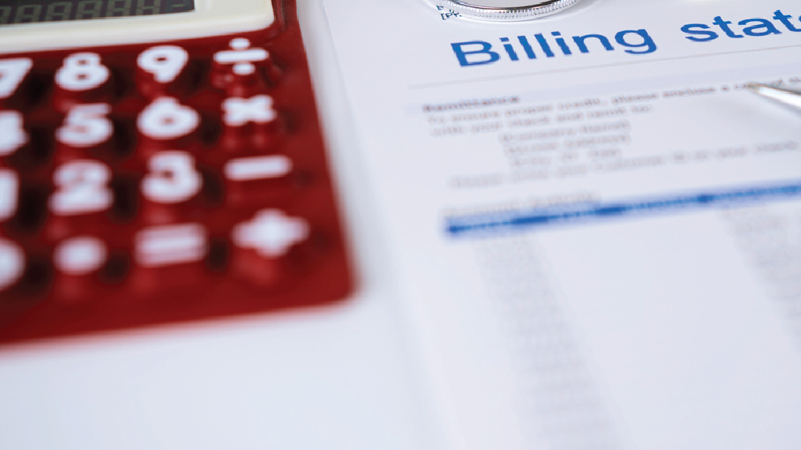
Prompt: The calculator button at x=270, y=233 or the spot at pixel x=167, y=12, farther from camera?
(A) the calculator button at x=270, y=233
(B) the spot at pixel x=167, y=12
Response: (B)

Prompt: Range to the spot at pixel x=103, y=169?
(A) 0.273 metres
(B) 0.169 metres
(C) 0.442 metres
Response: (B)

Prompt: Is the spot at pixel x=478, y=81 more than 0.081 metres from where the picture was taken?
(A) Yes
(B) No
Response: (A)

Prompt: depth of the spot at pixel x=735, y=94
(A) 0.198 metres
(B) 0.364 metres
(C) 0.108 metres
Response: (A)

